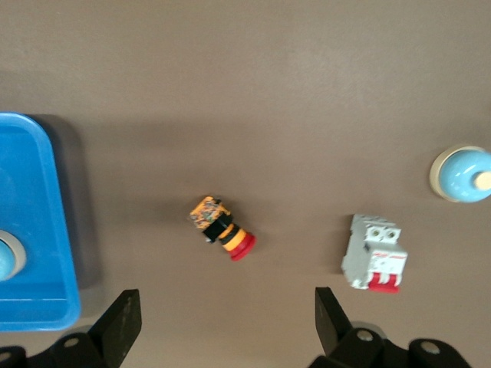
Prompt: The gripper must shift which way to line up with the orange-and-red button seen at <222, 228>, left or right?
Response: left

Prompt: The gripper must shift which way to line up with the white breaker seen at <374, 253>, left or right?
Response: right

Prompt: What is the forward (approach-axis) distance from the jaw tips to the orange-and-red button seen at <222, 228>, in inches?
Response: 6.5 in

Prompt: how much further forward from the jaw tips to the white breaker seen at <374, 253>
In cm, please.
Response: 13.4 cm

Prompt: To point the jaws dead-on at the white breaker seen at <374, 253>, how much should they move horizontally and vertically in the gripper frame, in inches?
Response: right 5.6 in; down 1.0 in

